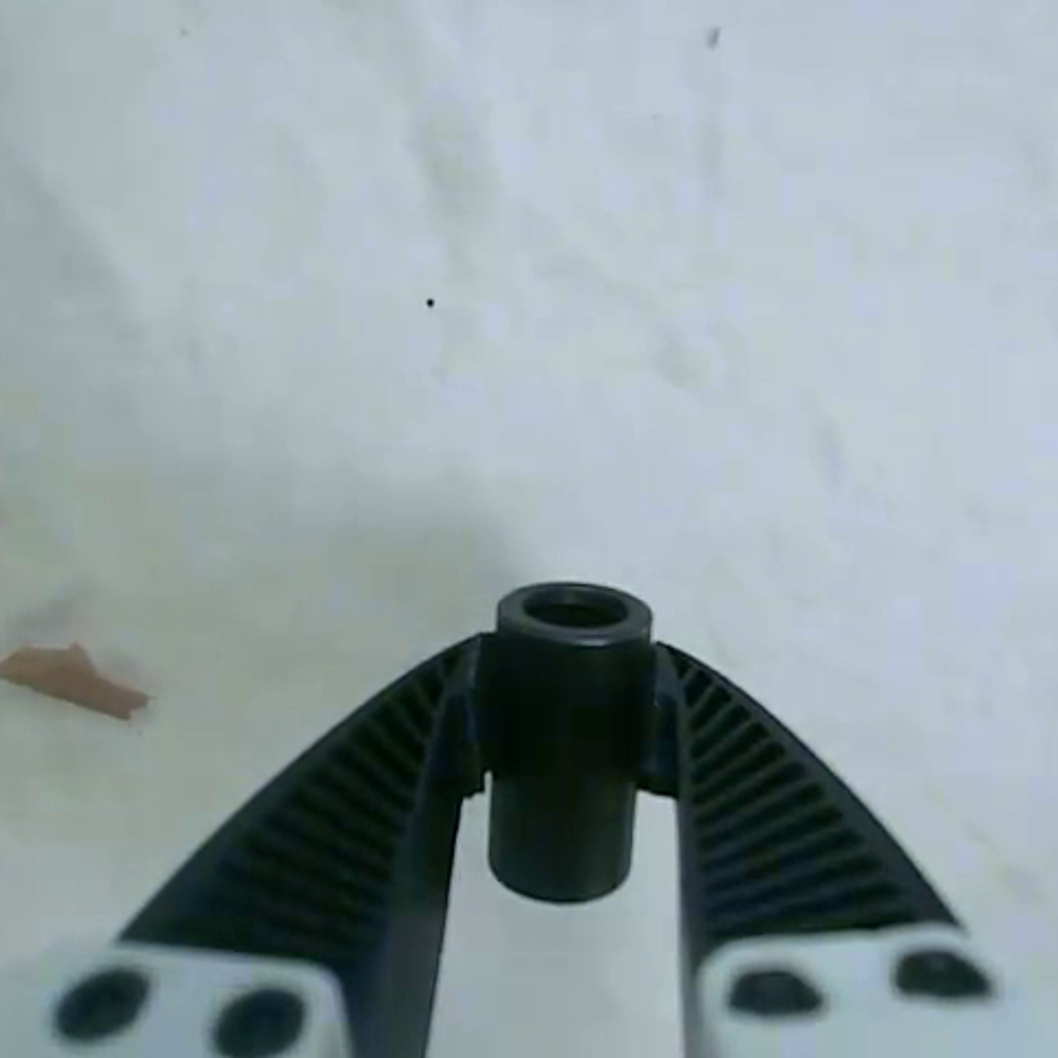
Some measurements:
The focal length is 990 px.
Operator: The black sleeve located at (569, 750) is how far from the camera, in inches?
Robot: about 4.8 in
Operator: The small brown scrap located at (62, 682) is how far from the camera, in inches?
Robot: about 6.2 in
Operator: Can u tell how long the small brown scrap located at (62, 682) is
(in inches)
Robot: about 0.9 in
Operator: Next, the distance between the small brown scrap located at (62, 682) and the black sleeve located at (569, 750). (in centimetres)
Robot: about 8.9 cm
